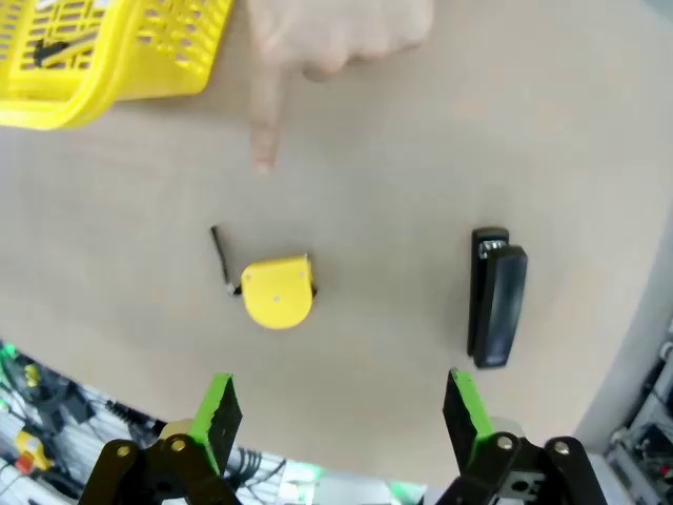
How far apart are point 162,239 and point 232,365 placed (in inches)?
5.54

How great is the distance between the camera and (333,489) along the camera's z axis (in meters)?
0.528

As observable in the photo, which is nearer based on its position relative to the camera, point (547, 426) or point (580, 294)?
point (580, 294)

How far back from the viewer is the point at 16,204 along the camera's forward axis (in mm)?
332

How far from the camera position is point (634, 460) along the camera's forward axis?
118.8 centimetres

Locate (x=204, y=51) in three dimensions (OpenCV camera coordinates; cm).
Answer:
(-10.1, -16.0, 25.0)

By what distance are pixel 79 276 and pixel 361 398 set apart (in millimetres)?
326

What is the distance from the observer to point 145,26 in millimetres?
143

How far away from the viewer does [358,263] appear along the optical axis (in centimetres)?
32.7

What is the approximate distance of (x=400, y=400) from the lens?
361mm

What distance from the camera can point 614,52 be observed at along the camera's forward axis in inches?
10.20

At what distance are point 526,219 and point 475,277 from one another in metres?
0.070

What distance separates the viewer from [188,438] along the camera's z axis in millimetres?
90

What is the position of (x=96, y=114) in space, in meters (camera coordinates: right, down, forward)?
(-0.099, -0.060, 0.127)

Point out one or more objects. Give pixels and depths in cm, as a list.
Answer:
- tape measure [279, 294]: 31.5 cm

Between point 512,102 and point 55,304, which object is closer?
point 512,102

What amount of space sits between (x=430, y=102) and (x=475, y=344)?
0.209 meters
